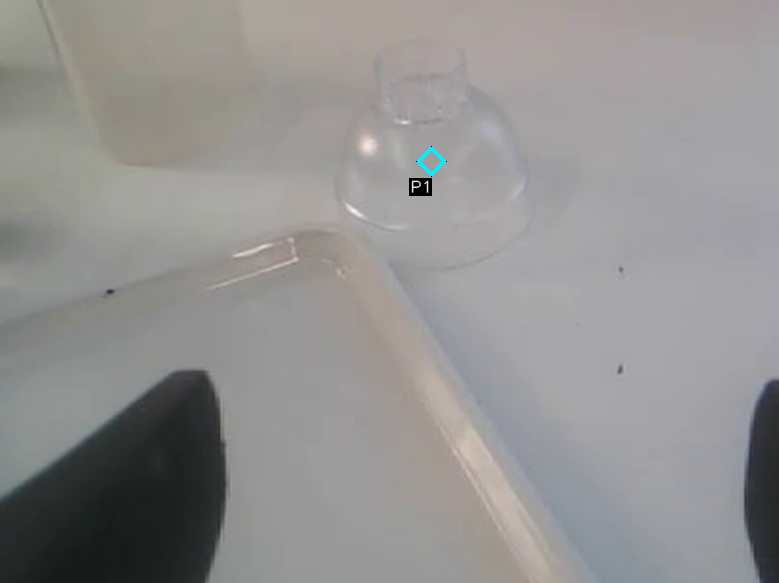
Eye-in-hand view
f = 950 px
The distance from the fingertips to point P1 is 0.29 meters.
